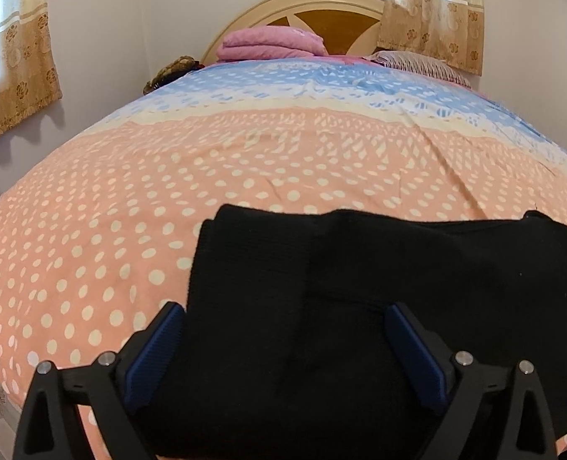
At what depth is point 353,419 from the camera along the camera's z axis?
7.0 centimetres

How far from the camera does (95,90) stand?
1.10m

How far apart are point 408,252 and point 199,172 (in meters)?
0.18

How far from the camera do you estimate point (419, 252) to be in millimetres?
115

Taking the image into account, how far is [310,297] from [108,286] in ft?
0.40

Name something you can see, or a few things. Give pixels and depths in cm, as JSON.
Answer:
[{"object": "black knit pants", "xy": [375, 304], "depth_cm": 10.3}, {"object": "peach polka-dot bed cover", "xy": [102, 220], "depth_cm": 17.2}]

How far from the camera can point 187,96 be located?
497 mm

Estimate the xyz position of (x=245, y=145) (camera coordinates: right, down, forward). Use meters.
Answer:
(-0.041, -0.091, 0.262)

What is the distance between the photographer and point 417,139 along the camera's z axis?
11.34 inches

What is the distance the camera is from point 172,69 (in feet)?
4.16

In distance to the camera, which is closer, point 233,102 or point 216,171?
point 216,171

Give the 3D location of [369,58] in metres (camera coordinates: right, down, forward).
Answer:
(0.534, -1.069, 1.263)

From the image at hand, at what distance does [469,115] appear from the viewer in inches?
17.44

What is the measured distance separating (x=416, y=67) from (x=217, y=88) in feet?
4.05

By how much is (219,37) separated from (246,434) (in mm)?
1983

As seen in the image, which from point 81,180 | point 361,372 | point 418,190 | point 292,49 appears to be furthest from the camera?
point 292,49

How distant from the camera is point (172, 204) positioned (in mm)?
184

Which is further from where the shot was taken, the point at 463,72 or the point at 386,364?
the point at 463,72
